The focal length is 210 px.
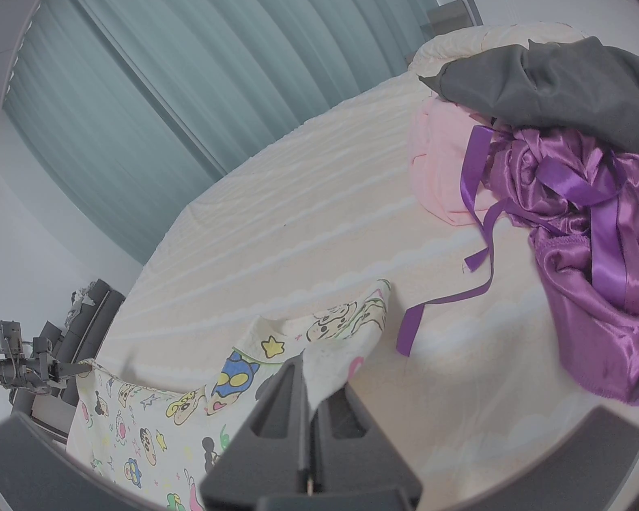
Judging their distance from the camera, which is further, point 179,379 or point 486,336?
point 179,379

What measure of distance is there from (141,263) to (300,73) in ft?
7.93

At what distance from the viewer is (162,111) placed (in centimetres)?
94.2

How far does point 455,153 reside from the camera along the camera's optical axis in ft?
0.55

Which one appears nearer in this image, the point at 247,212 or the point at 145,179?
the point at 247,212

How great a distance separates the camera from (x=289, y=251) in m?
0.28

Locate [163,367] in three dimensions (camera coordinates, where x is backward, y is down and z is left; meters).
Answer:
(-0.256, 0.181, 0.243)

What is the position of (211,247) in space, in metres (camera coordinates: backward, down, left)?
(-0.448, -0.016, 0.250)

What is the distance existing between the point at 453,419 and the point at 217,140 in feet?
4.94

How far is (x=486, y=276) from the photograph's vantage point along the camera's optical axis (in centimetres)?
13.4

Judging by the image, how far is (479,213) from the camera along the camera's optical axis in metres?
0.15

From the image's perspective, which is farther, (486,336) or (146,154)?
(146,154)

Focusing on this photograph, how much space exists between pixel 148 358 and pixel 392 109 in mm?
767

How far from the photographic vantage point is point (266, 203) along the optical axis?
442 mm

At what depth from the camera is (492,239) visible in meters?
0.14

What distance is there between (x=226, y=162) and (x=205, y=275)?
1149mm

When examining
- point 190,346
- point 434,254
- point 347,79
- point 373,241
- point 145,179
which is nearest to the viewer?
point 434,254

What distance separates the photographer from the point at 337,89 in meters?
0.98

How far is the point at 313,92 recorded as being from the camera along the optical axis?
0.98 meters

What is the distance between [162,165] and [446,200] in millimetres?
1698

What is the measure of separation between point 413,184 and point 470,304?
0.15 m

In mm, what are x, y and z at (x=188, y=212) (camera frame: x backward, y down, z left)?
(-967, -226, 685)

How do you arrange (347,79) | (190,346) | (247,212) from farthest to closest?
(347,79) > (247,212) > (190,346)
